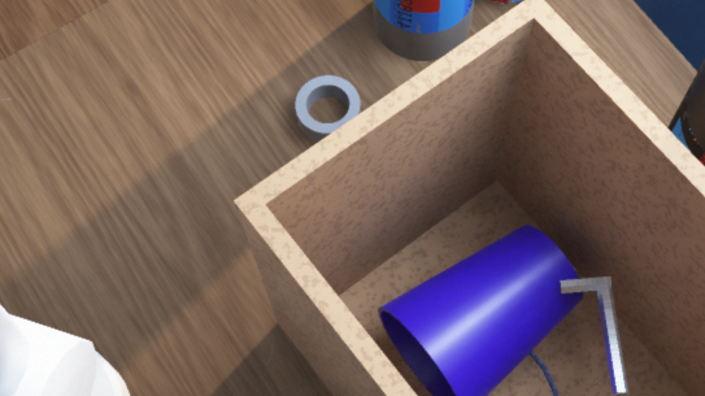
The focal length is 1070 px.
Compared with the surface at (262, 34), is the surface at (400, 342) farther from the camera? no
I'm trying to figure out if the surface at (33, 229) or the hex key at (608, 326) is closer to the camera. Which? The hex key at (608, 326), I think.
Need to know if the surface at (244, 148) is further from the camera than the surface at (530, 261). yes
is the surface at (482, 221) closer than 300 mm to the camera no
